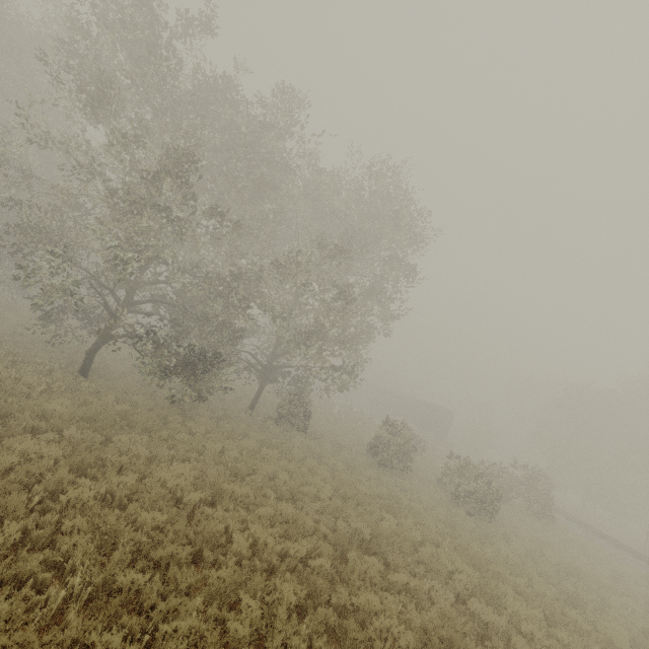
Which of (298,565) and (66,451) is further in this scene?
(66,451)

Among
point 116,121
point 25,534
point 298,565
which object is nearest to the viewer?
point 25,534

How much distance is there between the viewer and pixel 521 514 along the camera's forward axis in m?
20.7

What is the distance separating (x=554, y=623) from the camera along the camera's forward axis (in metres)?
9.36

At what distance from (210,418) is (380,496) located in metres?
9.24

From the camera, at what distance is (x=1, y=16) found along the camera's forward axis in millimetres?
18047

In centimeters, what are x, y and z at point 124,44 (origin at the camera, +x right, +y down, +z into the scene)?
(-848, -1187, 1373)

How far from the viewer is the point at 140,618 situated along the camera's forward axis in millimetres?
5012

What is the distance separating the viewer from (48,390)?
1220cm

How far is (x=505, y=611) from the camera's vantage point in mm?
8945

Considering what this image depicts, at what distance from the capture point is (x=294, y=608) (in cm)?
642

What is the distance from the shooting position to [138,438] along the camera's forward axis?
1072 cm

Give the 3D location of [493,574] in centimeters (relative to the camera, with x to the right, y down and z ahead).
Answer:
(591, 875, 1136)

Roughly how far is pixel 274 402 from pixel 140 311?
1376 centimetres

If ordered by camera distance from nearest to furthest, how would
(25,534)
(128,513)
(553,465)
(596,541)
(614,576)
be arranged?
1. (25,534)
2. (128,513)
3. (614,576)
4. (596,541)
5. (553,465)

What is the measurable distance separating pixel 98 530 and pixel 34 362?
1115 centimetres

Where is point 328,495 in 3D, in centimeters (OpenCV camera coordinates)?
(13, 644, 1223)

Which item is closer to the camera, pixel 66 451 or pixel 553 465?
pixel 66 451

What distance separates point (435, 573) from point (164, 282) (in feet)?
53.2

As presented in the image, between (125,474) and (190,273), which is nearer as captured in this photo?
(125,474)

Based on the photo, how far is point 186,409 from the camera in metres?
16.7
